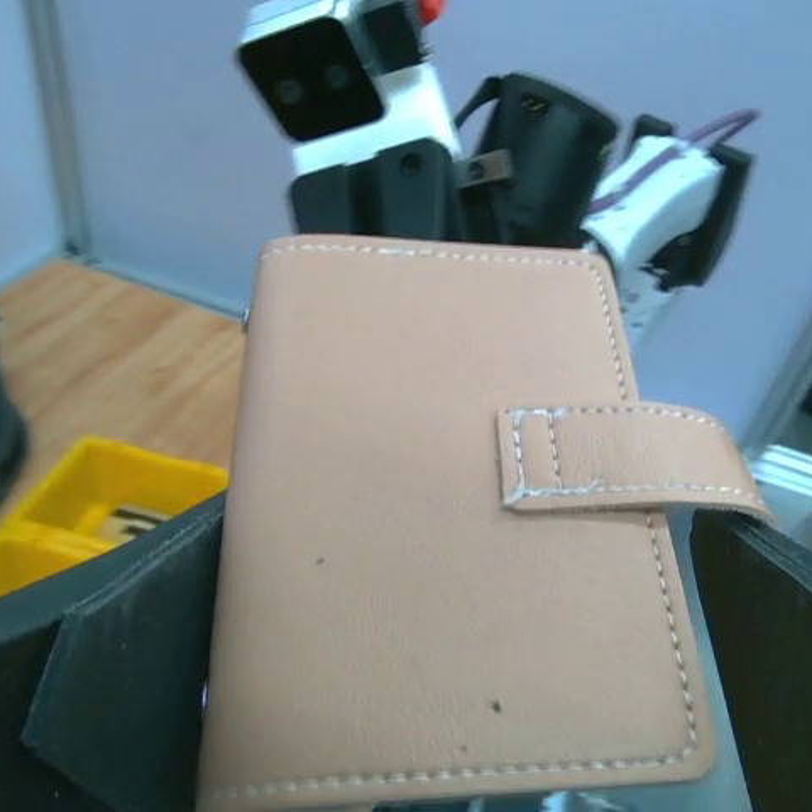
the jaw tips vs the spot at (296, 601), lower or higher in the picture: higher
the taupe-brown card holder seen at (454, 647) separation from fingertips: 47 millimetres
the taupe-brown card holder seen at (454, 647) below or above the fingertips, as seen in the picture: below
